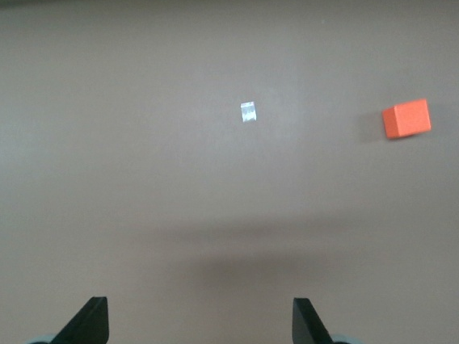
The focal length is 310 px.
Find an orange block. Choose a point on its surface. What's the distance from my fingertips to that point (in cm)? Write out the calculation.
Where the fingertips would meet: at (201, 304), depth ≈ 16.4 cm
Orange block: at (405, 119), depth ≈ 49.3 cm
Ahead = object depth - fingertip depth = 49.3 - 16.4 = 32.9 cm
Right of the fingertips ≈ 30.2 cm
Down from the fingertips ≈ -16.7 cm
Distance = √(ahead² + right² + down²) = √(32.9² + 30.2² + (-16.7)²) = 47.7 cm
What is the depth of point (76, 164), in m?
0.592
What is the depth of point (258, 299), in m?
0.578
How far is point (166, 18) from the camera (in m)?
0.556
